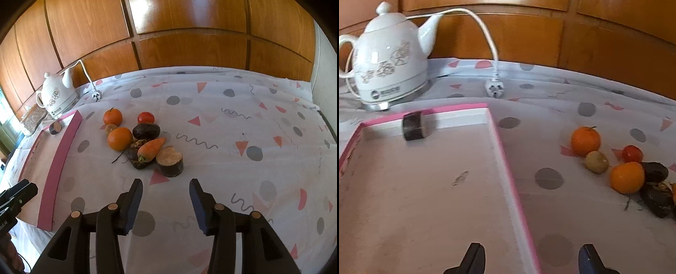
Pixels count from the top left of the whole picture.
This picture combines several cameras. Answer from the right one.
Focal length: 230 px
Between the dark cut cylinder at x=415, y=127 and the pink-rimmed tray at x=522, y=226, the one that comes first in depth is the pink-rimmed tray.
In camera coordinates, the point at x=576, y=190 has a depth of 0.22 m.
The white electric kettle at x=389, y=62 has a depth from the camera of 0.33 m.
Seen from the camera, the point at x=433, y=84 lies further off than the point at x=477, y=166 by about 0.20 m.
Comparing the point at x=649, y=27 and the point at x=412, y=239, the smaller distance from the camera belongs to the point at x=412, y=239.
